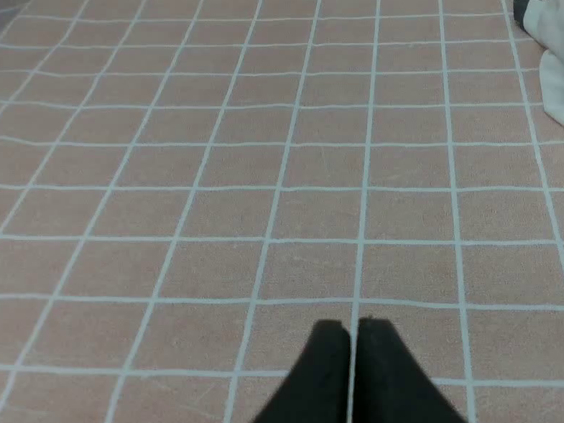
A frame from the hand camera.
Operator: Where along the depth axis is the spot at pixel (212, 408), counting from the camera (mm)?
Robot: 249 mm
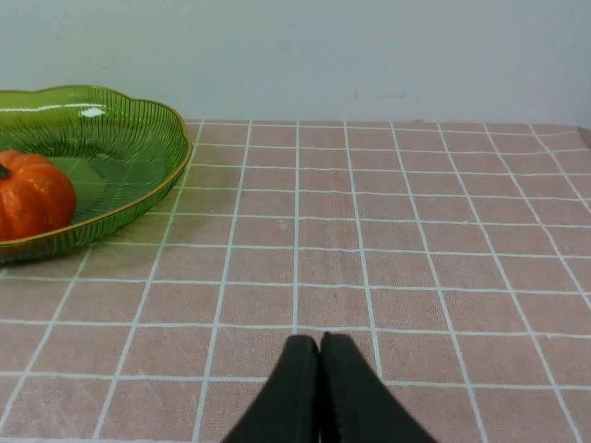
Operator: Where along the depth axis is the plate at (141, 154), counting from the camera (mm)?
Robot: 484 mm
